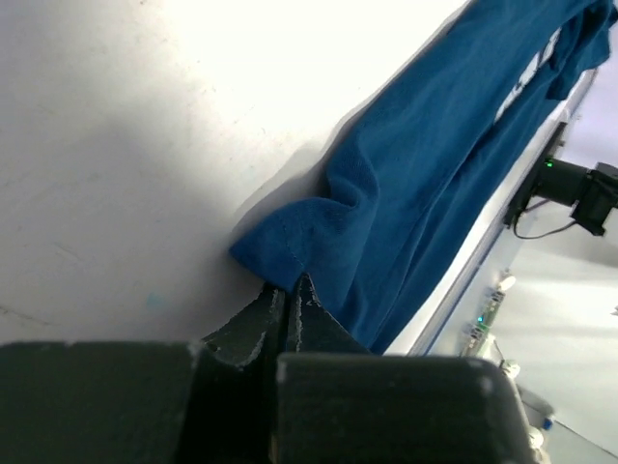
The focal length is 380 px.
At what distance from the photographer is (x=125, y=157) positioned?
0.085 meters

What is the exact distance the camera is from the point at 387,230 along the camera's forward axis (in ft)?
0.689

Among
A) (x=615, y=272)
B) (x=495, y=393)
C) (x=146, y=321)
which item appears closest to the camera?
(x=495, y=393)

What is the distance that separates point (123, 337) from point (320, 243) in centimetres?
7.5

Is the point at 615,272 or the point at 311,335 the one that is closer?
the point at 311,335

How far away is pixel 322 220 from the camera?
144mm

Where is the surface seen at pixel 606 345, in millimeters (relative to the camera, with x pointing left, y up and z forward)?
(-1021, -379, 1275)

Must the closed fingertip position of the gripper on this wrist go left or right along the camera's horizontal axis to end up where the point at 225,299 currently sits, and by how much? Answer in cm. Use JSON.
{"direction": "left", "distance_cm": 2.3}

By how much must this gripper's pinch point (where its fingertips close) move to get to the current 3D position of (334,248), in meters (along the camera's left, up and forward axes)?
(-0.017, 0.012, 0.002)

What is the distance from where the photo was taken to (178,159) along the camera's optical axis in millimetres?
96

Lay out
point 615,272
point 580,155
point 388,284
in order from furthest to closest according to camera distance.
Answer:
point 615,272
point 580,155
point 388,284

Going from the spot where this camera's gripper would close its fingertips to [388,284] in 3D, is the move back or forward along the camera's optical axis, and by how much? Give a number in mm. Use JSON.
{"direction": "forward", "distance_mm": 84}

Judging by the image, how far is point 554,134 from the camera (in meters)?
0.598

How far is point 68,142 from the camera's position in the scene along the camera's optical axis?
0.245 feet

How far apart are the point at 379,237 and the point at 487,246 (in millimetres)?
419

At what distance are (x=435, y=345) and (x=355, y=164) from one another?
0.479 metres

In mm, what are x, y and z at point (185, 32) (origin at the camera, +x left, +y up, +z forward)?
(27, 45, 84)

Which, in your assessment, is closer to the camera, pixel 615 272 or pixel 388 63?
pixel 388 63

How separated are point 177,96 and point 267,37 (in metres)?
0.032

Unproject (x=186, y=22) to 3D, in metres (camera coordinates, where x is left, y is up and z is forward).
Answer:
(0.027, 0.047, 0.083)

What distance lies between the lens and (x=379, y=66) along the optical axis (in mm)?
149

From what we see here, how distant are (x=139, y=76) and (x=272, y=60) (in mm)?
40

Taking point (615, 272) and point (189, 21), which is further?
point (615, 272)

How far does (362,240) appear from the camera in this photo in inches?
6.47

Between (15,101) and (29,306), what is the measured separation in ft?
0.142

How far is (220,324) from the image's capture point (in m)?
0.138

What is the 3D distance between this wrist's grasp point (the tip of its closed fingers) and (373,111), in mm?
75
